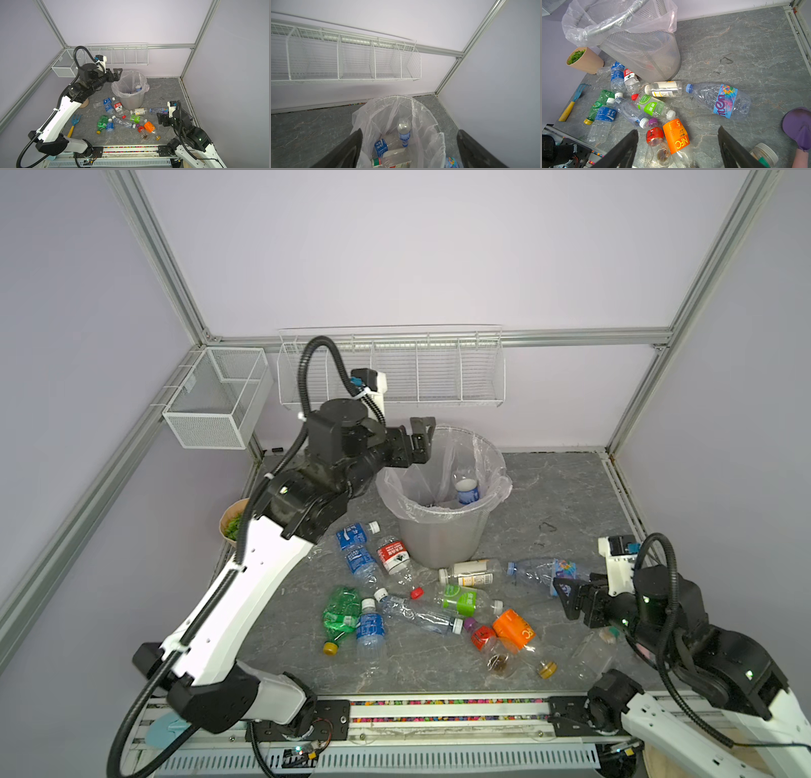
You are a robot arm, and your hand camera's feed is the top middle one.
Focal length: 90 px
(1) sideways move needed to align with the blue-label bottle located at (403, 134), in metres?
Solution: left: 0.010 m
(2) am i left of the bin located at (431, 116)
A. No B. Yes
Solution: B
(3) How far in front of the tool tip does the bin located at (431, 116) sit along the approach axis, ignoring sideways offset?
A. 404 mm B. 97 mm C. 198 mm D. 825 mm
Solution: C
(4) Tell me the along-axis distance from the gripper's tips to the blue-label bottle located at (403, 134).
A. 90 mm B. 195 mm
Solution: B
